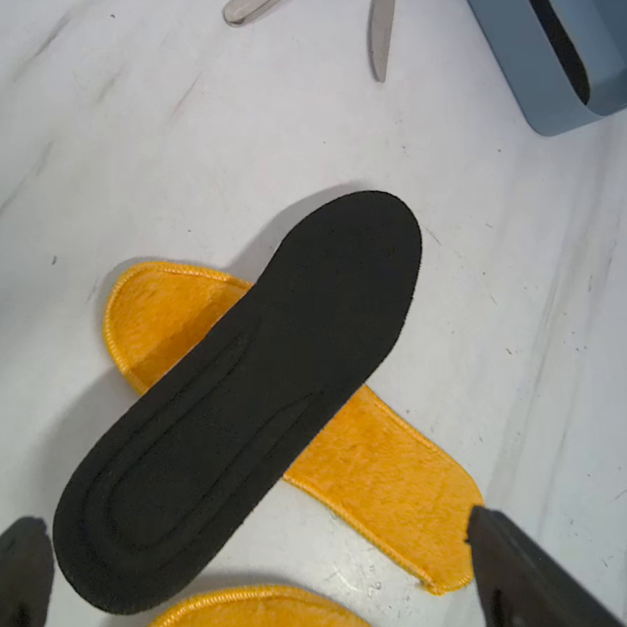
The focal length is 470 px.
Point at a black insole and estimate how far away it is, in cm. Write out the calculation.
Position in the image: (179, 469)
Edge pixels: (76, 590), (407, 208)
Size in pixels = sqrt((407 - 76)^2 + (590 - 208)^2) = 505 px
True size ≈ 23.7 cm
Distance = focal length * true size / size in pixels = 470 * 23.7 / 505 = 22.1 cm
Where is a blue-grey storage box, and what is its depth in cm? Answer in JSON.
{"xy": [613, 17], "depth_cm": 43.5}
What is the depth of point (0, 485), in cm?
18.7
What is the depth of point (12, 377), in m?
0.197
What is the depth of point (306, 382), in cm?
23.3
